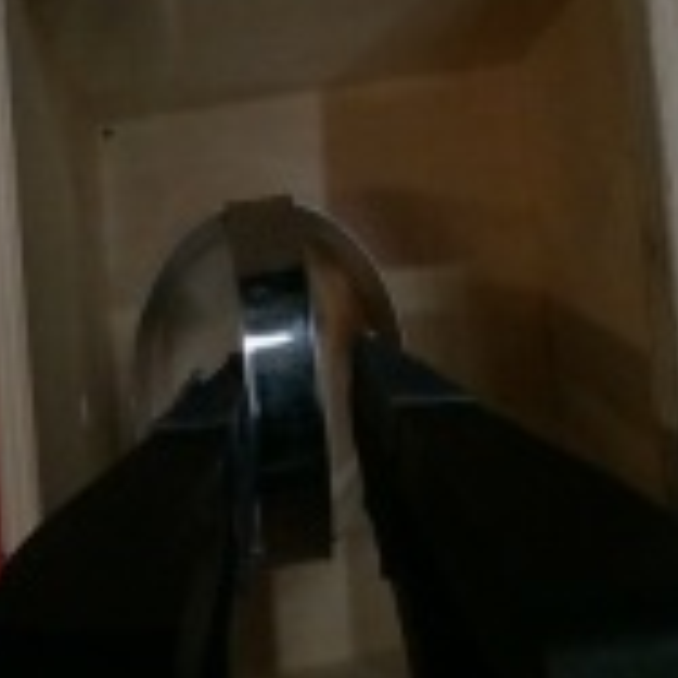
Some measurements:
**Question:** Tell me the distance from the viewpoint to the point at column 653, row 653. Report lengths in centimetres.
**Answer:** 7.5 centimetres.

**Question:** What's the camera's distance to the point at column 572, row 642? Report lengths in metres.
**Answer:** 0.075 metres.

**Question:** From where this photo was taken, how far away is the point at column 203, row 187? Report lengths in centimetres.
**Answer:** 18.8 centimetres.

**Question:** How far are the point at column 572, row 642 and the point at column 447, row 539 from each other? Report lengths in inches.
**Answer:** 0.9 inches.

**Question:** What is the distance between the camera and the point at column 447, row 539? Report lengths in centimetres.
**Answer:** 9.6 centimetres.

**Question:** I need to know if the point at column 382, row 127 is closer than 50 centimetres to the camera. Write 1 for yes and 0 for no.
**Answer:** 1

